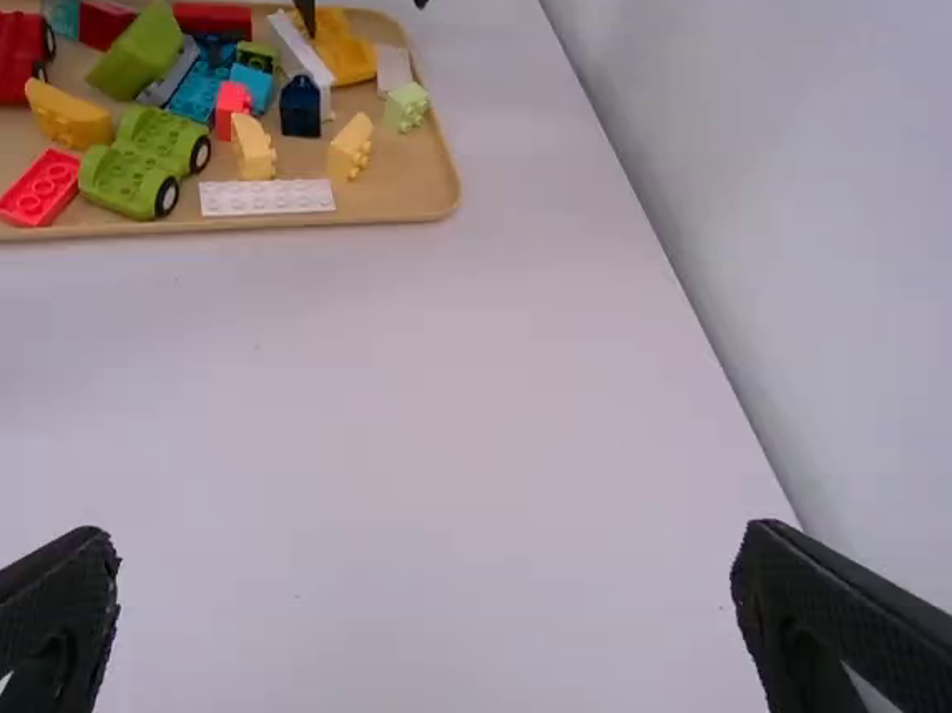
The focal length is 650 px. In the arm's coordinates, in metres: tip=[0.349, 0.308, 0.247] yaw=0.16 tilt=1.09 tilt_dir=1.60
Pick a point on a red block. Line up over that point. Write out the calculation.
Red block: at (45, 190)
Going straight down, the gripper lands: below the picture
Offset right in the picture ≈ -0.204 m
Offset up in the picture ≈ 0.297 m
Picture right, in the arm's axes = (cos(yaw), sin(yaw)) = (cos(0.16), sin(0.16)) = (0.987, 0.159)
Picture up, in the arm's axes = (-sin(yaw), cos(yaw)) = (-0.159, 0.987)
Move = offset right × picture right + offset up × picture up = -0.204 × (0.987, 0.159) + 0.297 × (-0.159, 0.987) = (-0.249, 0.261) m
New position = tip + move = (0.349, 0.308) + (-0.249, 0.261) = (0.100, 0.569) m
Distance to move = √((-0.249)² + 0.261²) = 0.361 m
Already lined up (within 0.02 m)? 0.361 ≥ 0.02, so no
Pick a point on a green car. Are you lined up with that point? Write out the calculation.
Green car: at (130, 177)
Going straight down, the gripper lands: below the picture
Offset right in the picture ≈ -0.152 m
Offset up in the picture ≈ 0.310 m
Picture right, in the arm's axes = (cos(yaw), sin(yaw)) = (cos(0.16), sin(0.16)) = (0.987, 0.159)
Picture up, in the arm's axes = (-sin(yaw), cos(yaw)) = (-0.159, 0.987)
Move = offset right × picture right + offset up × picture up = -0.152 × (0.987, 0.159) + 0.310 × (-0.159, 0.987) = (-0.199, 0.282) m
New position = tip + move = (0.349, 0.308) + (-0.199, 0.282) = (0.150, 0.590) m
Distance to move = √((-0.199)² + 0.282²) = 0.345 m
Lined up (within 0.02 m)? 0.345 ≥ 0.02, so no
